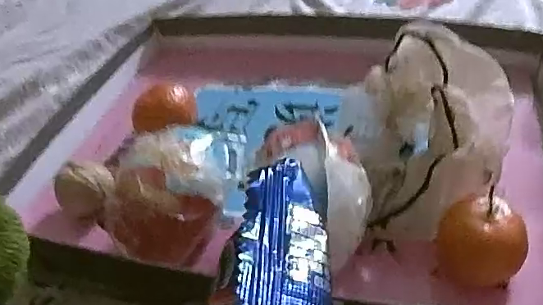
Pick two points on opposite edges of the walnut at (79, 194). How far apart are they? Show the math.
Physical size ≈ 3.2 cm
Opposite edges: (73, 219), (89, 161)
Size in the image = √((89 - 73)² + (219 - 161)²) = 60 px
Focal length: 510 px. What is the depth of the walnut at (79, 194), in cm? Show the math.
Depth = focal length · physical size / size in the image = 510 · 3.2 / 60 = 27.2 cm
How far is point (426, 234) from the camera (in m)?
0.21
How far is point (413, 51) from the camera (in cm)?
24.5
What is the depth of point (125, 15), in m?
0.45
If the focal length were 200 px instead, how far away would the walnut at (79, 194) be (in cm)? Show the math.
Depth = focal length · physical size / size in the image = 200 · 3.2 / 60 = 10.7 cm
